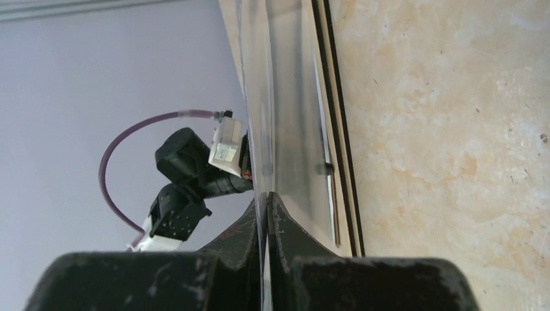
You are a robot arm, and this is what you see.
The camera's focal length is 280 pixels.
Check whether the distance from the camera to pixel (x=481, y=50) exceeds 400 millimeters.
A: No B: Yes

A

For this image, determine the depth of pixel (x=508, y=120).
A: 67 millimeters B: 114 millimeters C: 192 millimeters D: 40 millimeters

C

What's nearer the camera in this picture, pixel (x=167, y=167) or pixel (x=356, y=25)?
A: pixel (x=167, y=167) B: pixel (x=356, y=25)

B

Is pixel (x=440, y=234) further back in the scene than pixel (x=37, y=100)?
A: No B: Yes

A

